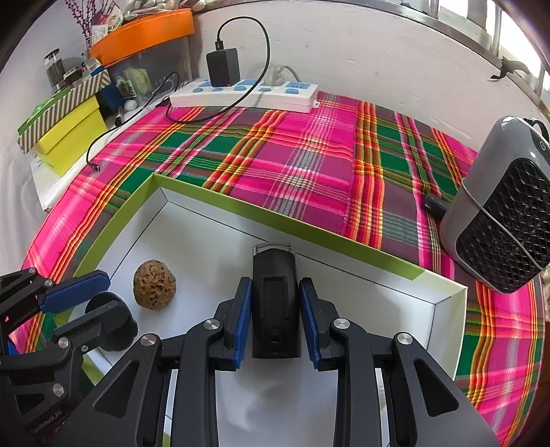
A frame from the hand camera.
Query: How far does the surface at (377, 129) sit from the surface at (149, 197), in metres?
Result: Roughly 0.285 m.
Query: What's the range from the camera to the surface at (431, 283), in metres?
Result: Roughly 0.099 m.
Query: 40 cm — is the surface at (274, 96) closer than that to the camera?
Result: Yes.
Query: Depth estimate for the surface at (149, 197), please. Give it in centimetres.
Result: Roughly 15.1 cm.
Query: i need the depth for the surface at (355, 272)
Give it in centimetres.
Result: Roughly 12.7 cm.
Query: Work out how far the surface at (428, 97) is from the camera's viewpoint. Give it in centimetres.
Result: Roughly 25.6 cm.
